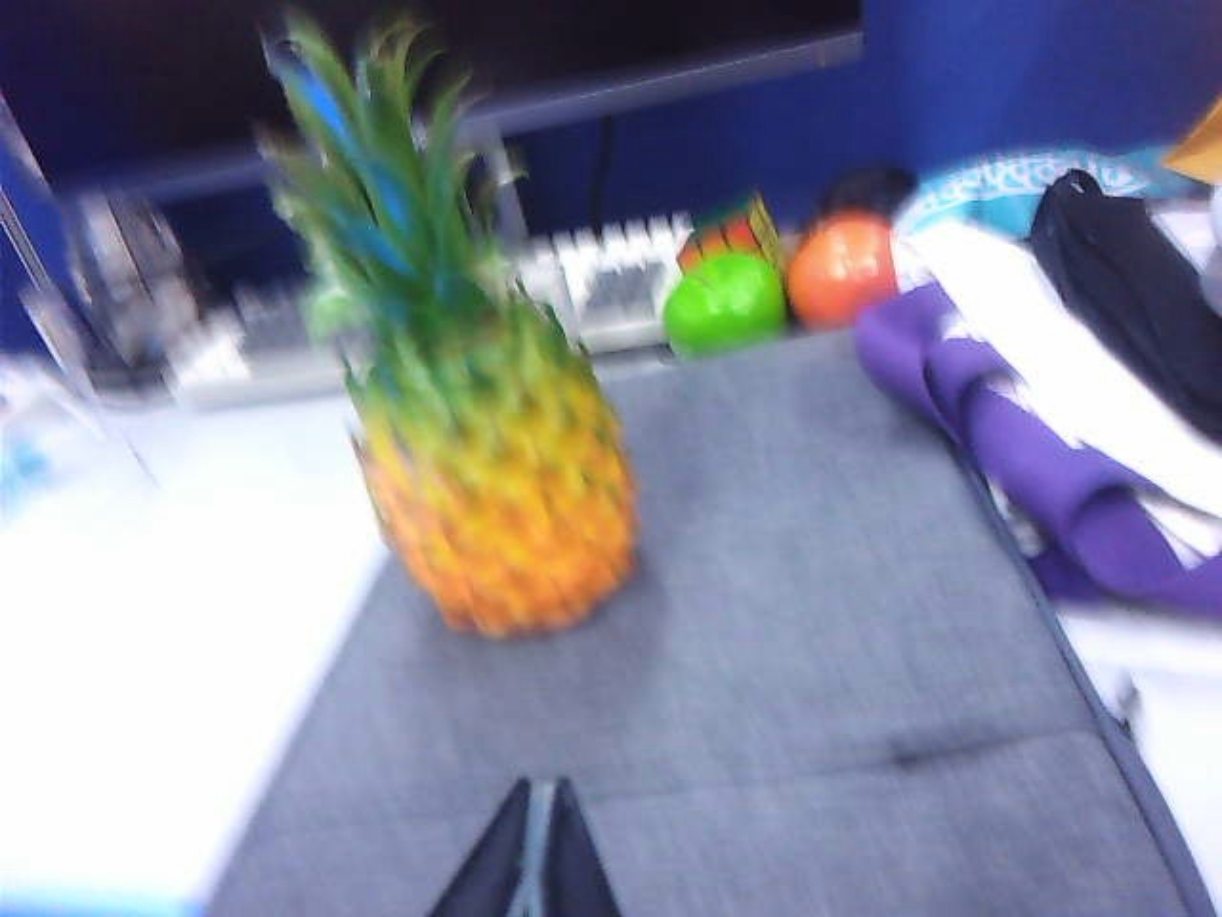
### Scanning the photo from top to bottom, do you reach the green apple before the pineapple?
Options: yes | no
yes

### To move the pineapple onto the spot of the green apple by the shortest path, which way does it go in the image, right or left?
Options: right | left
right

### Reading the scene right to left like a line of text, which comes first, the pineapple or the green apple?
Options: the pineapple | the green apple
the green apple

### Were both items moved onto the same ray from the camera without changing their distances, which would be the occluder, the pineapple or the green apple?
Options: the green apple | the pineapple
the pineapple

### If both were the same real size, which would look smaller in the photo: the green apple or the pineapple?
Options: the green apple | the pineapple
the green apple

